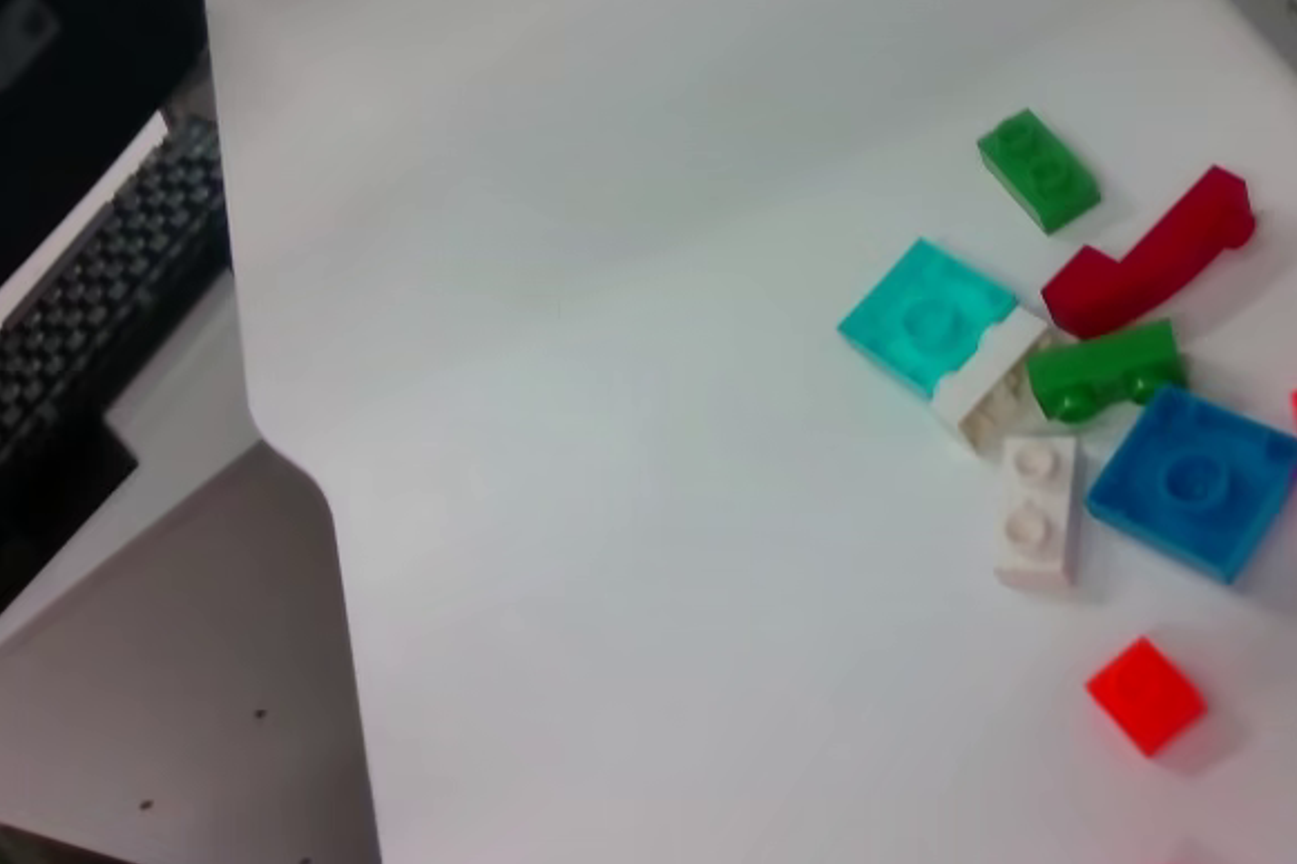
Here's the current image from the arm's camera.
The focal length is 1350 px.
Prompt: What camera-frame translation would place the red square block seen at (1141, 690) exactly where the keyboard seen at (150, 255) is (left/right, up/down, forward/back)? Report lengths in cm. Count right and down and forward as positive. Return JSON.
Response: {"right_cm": -42.9, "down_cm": -12.1, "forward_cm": 56.8}

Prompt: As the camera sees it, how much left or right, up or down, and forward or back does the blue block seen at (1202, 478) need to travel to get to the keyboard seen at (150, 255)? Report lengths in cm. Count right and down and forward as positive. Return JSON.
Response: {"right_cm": -44.7, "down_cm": -8.1, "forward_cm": 55.3}

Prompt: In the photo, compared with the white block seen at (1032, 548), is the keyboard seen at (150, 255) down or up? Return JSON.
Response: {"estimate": "up"}

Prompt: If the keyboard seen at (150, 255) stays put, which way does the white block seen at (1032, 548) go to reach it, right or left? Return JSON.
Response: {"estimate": "left"}

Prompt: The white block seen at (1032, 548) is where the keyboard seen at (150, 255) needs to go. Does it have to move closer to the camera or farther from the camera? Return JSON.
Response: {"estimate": "closer"}

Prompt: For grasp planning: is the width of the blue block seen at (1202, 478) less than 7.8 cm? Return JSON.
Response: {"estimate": true}

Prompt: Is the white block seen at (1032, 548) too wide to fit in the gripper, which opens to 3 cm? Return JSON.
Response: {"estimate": false}

